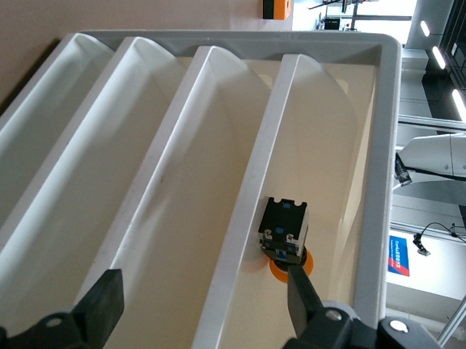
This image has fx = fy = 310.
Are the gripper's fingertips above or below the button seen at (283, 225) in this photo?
below

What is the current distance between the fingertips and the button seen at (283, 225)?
7.6 cm

